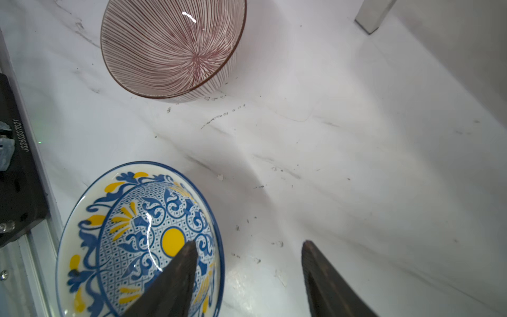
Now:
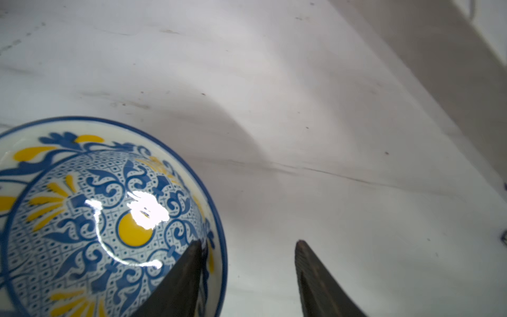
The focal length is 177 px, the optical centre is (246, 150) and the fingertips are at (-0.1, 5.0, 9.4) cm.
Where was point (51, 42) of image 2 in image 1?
[245, 118]
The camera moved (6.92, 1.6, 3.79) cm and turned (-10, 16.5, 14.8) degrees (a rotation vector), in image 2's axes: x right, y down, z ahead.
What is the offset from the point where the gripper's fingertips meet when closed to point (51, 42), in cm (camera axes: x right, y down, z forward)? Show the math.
Same point in image 1: (245, 118)
Lens distortion: small
With the camera's turn undone = (245, 118) rotated by (10, -16.5, -14.8) degrees = (178, 91)
Shift in x = 178 - 51 = 127 px
Pixels from centre = 178 - 246 = -68 px
Depth = (focal length * move right - pixels from centre * move ahead) / shift = (177 * 6.92 - (-68) * 3.79) / 127 = (1224.84 - (-257.72)) / 127 = 1482.56 / 127 = 11.7 cm
Right of the camera ~ -13.0 cm
Down from the camera ~ -6.7 cm
Offset = (right, down, depth) - fingertips = (-13.0, -6.7, 11.7) - (-0.1, 5.0, 9.4) = (-12.9, -11.7, 2.3) cm
Is that point where the fingertips would close? no
